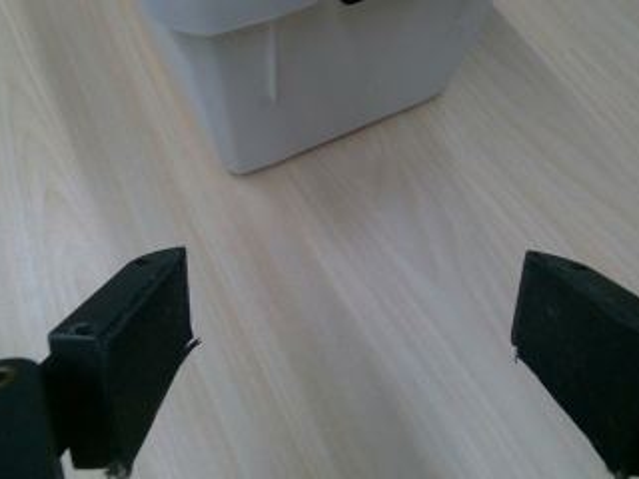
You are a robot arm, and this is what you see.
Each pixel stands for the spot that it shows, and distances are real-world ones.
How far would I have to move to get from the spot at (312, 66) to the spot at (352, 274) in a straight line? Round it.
approx 11 centimetres
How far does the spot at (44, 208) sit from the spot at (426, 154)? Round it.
Best guess: 22 centimetres.
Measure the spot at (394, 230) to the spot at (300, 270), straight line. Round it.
Straight line: 6 centimetres.
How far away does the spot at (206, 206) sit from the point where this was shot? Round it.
I'd say 24 centimetres.
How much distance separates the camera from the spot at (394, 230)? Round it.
Roughly 25 centimetres.
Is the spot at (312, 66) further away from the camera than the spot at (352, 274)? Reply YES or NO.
NO.
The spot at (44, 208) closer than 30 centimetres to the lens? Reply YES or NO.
YES.
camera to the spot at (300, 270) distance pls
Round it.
It's about 23 centimetres away.
